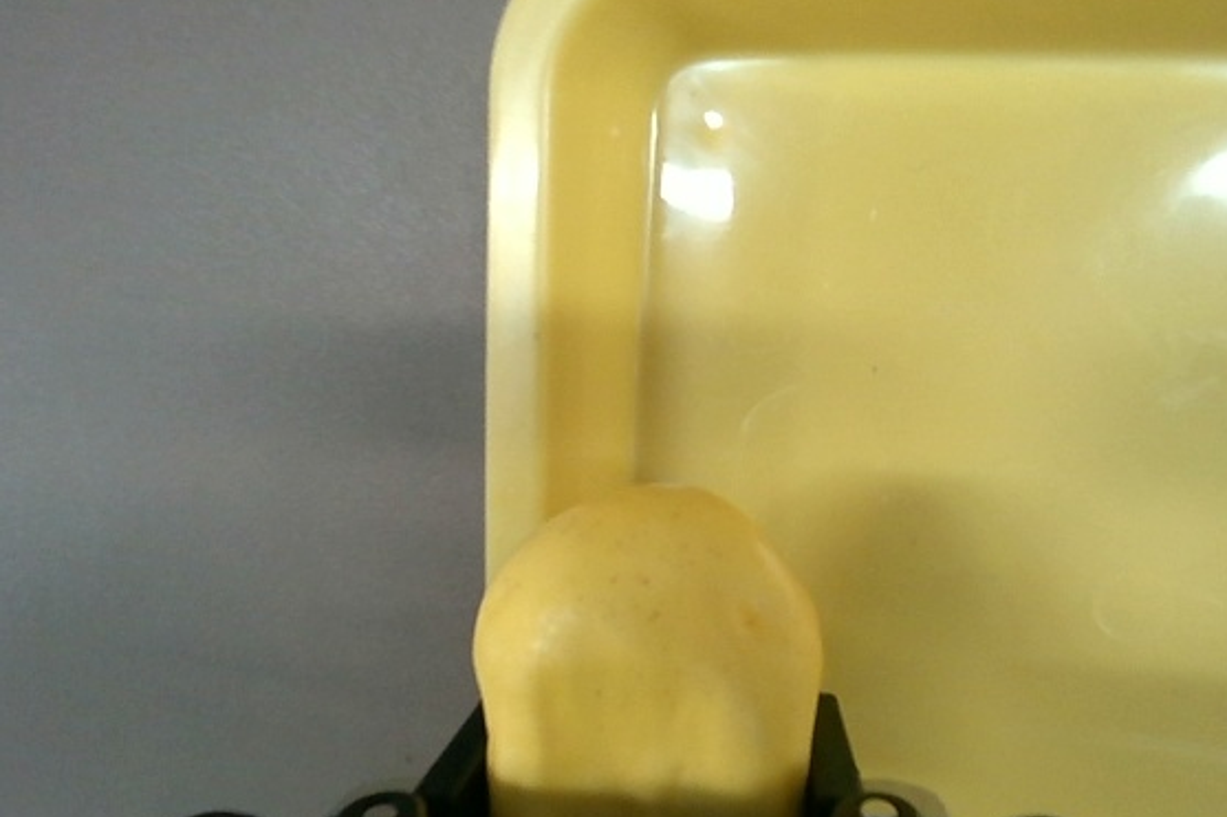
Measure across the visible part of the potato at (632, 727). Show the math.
Real size ≈ 4.7 cm
Edge pixels: (487, 727), (811, 727)
Size in pixels = 811 − 487 = 324 px
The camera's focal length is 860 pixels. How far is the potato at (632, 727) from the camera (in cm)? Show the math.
Distance from the camera = focal length × real size ÷ size in pixels = 860 × 4.7 ÷ 324 = 12.5 cm
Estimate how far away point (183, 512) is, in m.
0.267
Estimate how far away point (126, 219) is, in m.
0.251
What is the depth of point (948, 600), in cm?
19.5
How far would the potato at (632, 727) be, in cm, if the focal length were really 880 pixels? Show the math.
Distance from the camera = focal length × real size ÷ size in pixels = 880 × 4.7 ÷ 324 = 12.8 cm
